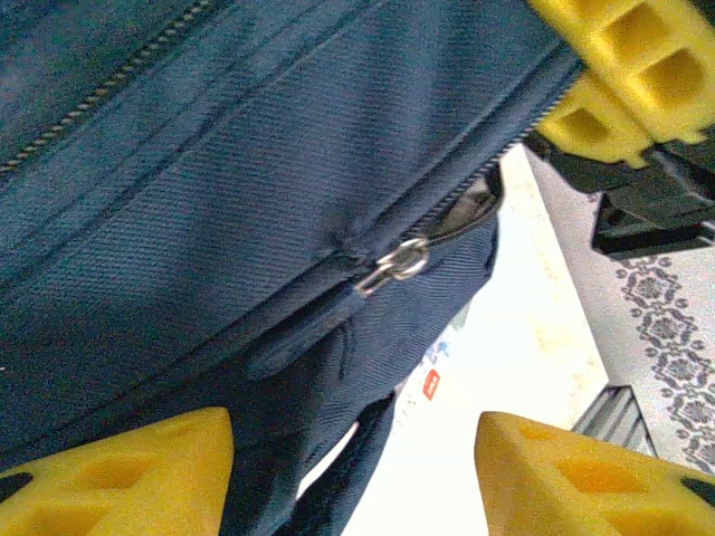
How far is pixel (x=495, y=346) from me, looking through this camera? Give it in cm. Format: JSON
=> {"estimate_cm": 42.0}
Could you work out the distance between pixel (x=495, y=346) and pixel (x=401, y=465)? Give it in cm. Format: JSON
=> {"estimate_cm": 17.3}
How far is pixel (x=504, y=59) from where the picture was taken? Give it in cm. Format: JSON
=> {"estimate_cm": 8.7}
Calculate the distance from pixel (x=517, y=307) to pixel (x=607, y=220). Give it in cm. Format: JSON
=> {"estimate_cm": 35.7}
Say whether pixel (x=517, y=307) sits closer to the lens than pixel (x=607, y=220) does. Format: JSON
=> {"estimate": false}
